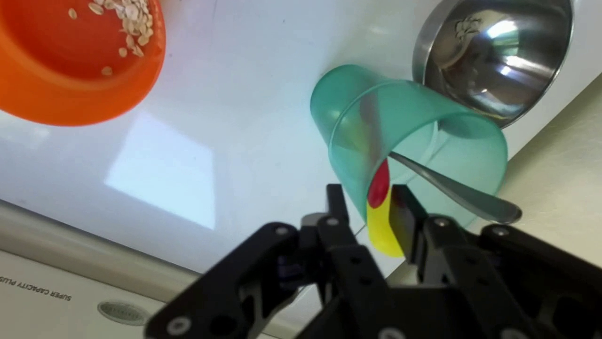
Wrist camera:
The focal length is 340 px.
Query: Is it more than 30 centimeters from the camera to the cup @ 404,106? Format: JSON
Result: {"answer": false}
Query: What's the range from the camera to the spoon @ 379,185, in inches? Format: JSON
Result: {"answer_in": 6.9}
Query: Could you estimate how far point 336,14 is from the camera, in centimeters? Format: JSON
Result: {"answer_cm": 26.3}
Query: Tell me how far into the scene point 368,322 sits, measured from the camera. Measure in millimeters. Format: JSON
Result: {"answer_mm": 73}
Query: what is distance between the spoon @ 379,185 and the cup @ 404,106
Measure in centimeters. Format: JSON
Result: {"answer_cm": 4.5}
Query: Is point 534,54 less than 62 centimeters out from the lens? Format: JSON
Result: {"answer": true}
